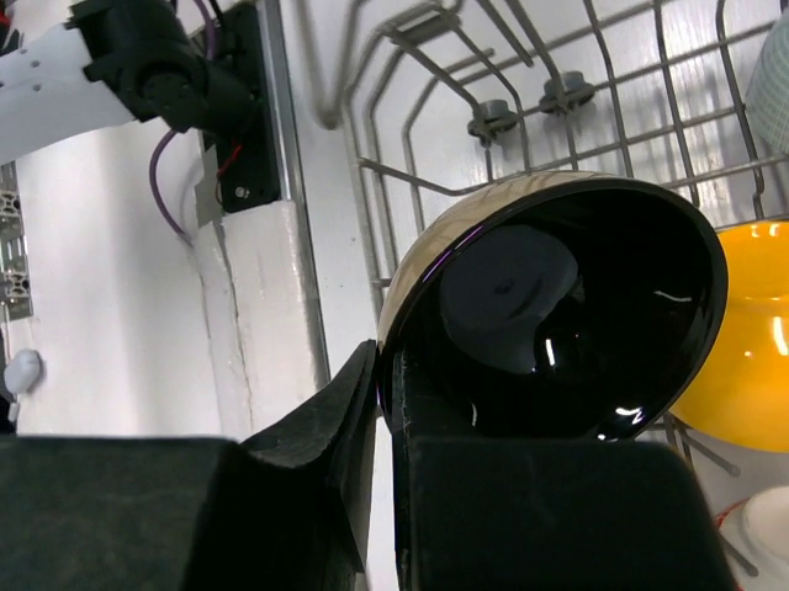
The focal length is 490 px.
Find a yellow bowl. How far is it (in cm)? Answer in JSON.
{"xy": [752, 333], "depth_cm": 19.2}
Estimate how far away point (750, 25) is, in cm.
28.7
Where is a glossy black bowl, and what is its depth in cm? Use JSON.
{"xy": [580, 320], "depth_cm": 18.8}
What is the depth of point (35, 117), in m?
0.355
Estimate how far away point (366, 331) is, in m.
0.421
